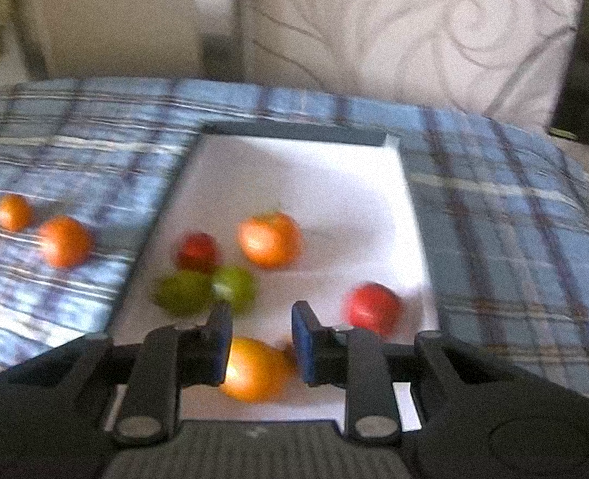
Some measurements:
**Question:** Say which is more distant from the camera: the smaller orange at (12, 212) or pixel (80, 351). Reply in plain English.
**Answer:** It's the smaller orange at (12, 212).

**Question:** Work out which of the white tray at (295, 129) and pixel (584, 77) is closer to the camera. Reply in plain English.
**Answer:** That's the white tray at (295, 129).

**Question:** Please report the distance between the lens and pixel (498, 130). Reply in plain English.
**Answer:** That's 41.8 centimeters.

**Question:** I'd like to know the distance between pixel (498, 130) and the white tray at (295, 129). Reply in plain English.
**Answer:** Somewhere around 25.2 centimeters.

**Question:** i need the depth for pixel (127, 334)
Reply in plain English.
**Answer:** It's 20.2 centimeters away.

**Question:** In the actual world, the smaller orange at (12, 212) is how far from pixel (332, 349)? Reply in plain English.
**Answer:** ~30.1 centimeters

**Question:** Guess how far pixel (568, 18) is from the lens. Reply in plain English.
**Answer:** Maybe 42.7 centimeters.

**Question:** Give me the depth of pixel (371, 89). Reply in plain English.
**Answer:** Somewhere near 57.2 centimeters.

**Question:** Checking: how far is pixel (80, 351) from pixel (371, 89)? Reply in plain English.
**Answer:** Estimated: 57.9 centimeters.

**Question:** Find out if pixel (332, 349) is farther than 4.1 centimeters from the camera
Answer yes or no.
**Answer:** yes

